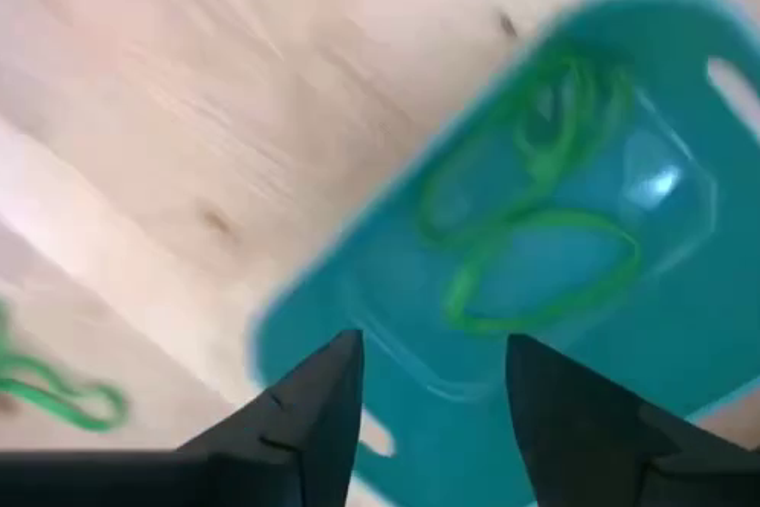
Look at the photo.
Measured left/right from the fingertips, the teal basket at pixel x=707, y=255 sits 9.3 centimetres right.
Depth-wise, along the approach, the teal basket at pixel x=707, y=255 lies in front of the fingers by 5.8 centimetres.
